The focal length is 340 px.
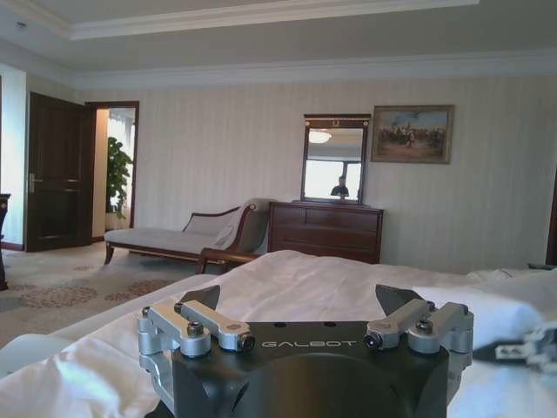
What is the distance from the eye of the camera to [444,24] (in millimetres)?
2791

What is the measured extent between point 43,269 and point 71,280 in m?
0.54

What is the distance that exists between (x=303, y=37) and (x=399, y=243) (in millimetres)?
2235

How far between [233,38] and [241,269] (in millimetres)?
2650

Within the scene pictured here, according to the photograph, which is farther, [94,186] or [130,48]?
[94,186]

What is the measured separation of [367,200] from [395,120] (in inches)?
34.22

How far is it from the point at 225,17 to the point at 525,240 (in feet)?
11.28

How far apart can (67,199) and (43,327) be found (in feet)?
9.44

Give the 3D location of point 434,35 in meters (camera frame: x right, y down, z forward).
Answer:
(1.361, -1.556, 2.979)

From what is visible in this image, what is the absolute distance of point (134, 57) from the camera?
387.0cm

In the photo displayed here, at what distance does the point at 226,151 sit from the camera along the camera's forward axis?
13.374ft

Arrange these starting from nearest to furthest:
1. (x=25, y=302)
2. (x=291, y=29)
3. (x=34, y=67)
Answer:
(x=25, y=302)
(x=291, y=29)
(x=34, y=67)

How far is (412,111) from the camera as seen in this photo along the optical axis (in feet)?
11.40

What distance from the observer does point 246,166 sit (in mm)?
4017

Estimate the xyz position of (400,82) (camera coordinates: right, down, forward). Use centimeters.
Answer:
(124.6, -134.0, 350.0)

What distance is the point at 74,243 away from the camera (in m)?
4.57

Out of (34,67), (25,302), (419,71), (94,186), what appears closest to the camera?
(25,302)

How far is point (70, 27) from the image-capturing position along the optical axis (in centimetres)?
343.4

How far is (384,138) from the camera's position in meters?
3.56

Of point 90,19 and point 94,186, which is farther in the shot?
point 94,186

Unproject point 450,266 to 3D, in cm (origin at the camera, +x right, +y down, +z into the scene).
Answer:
(172.1, 53.2, 343.2)

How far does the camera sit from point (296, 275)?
1488 mm

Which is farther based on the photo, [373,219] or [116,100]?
[116,100]
